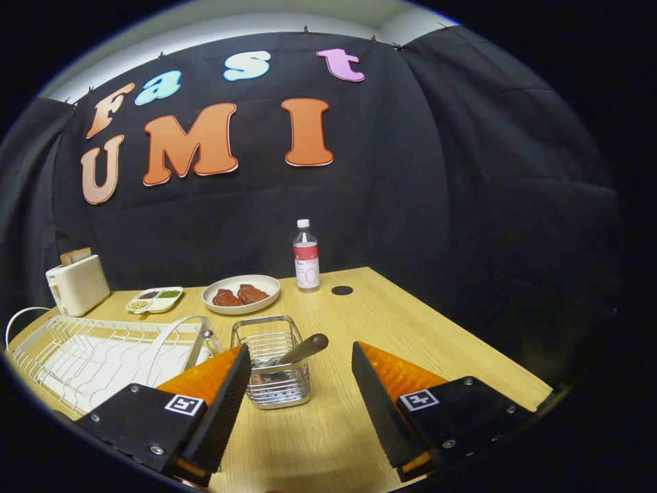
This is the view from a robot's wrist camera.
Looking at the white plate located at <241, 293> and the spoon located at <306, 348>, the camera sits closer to the spoon.
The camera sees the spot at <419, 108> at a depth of 66.2 cm.
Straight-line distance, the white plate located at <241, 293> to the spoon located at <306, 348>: 41.6 cm.
